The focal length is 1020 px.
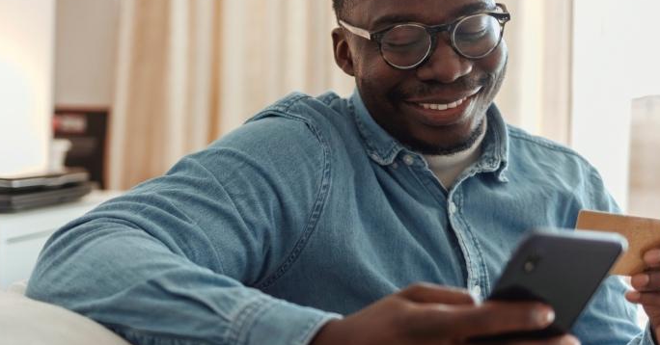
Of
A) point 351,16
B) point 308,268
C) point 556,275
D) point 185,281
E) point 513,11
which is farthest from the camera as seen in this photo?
point 513,11

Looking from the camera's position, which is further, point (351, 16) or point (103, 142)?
point (103, 142)

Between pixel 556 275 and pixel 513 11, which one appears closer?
pixel 556 275

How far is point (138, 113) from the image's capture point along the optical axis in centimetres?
302

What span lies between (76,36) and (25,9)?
0.45 m

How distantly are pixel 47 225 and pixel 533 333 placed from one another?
5.39ft

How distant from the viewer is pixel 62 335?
0.76 metres

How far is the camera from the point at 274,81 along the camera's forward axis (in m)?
2.88

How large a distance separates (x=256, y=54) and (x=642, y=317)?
49.4 inches

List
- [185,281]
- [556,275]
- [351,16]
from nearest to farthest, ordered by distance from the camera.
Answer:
1. [556,275]
2. [185,281]
3. [351,16]

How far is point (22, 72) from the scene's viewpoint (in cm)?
256

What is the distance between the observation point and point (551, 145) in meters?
1.42

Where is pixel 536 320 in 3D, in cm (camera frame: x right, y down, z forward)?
(13, 10, 66)

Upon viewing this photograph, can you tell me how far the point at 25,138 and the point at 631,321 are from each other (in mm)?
1601

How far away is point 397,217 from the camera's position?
1.18 m

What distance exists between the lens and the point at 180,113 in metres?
2.90

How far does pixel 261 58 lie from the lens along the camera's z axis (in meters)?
2.90

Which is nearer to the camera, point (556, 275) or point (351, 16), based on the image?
point (556, 275)

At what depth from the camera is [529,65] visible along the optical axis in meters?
2.77

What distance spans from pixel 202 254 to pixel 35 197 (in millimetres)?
1333

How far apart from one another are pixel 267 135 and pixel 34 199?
1206 millimetres

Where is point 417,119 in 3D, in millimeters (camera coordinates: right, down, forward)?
(105, -63, 1231)

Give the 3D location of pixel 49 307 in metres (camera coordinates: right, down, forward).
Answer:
(-0.22, 0.11, 0.82)
